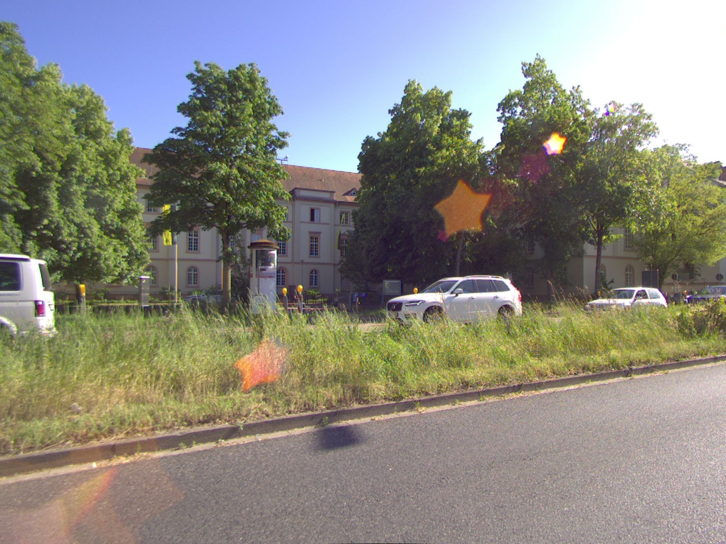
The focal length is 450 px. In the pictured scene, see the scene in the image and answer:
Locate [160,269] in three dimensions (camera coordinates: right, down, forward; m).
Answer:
(-22.92, -0.31, 52.02)

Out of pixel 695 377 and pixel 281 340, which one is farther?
pixel 695 377

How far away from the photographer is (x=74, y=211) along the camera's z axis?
35807 millimetres

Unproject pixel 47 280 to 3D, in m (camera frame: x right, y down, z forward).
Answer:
(-6.23, 0.16, 9.18)

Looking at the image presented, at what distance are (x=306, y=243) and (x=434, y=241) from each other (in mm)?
28112

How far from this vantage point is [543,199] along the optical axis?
89.8 ft

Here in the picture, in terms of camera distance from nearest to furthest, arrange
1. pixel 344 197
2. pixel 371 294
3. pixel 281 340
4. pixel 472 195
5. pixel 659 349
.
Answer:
pixel 281 340 → pixel 659 349 → pixel 472 195 → pixel 371 294 → pixel 344 197

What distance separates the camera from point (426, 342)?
686cm

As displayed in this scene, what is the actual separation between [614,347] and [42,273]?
11.0 m

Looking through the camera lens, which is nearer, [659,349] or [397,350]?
[397,350]

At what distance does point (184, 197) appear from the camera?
2028cm

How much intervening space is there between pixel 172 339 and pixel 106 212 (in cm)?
3959

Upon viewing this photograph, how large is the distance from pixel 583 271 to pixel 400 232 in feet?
69.0

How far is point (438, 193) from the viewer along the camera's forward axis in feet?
92.6

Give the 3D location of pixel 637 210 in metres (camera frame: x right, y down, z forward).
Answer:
(20.03, -4.32, 31.64)

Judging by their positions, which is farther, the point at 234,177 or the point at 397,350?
the point at 234,177

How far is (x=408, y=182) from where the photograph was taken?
31.7 meters

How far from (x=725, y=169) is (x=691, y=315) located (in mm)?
61535

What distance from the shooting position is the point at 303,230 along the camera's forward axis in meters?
57.5

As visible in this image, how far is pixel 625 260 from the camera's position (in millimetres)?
44775

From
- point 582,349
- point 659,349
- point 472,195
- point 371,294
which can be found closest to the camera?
point 582,349

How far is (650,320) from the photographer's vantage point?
9867 mm

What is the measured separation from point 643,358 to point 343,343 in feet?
17.8
